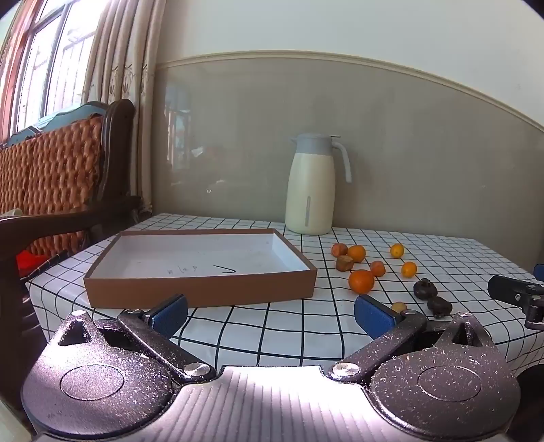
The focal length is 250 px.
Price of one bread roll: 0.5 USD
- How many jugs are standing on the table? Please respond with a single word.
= One
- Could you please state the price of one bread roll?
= The price of one bread roll is 0.5 USD.
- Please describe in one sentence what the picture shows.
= The picture shows a gripper facing a table with a checked covering, on which there are a shallow brown box, a cream jug and several small round fruit-like objects, with a tufted brown seat to the left.
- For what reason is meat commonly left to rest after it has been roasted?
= Meat is left to rest so that it retains more of its juices when it is carved.
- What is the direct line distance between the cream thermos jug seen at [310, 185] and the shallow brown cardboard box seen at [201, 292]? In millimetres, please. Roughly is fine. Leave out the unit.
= 427
